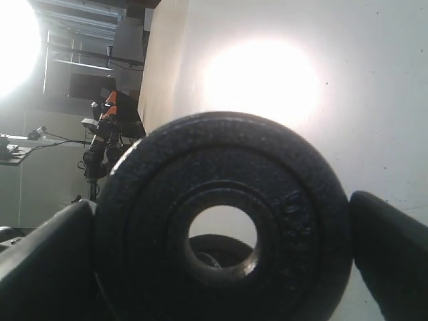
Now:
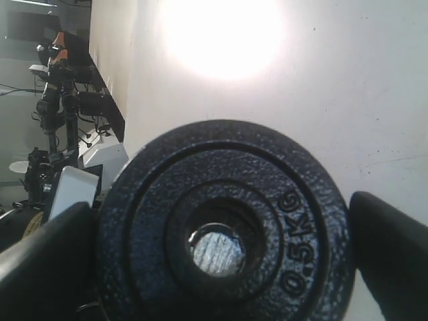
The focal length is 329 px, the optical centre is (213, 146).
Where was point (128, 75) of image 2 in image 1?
hidden
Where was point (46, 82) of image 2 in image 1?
[94, 135]
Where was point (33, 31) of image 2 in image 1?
[91, 91]
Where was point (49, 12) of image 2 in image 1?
[108, 75]
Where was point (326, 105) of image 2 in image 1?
[338, 155]
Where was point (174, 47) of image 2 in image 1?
[208, 103]
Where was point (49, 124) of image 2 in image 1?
[92, 173]
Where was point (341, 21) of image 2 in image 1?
[351, 76]
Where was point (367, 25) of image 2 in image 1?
[374, 78]
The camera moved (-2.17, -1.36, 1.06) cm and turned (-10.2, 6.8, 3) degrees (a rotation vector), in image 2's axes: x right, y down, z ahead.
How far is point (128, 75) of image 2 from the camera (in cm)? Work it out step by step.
In image 1: hidden, so can't triangulate
Estimated depth ≈ 101.2 cm
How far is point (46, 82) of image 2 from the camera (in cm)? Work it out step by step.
In image 1: (94, 135)
Lens distortion: small
With the camera's turn undone = (94, 135) rotated by (10.2, -6.8, -3) degrees = (42, 81)
Parallax in x = 42 - 46 = -4 px, too small to triangulate
Estimated depth ≈ 137.7 cm
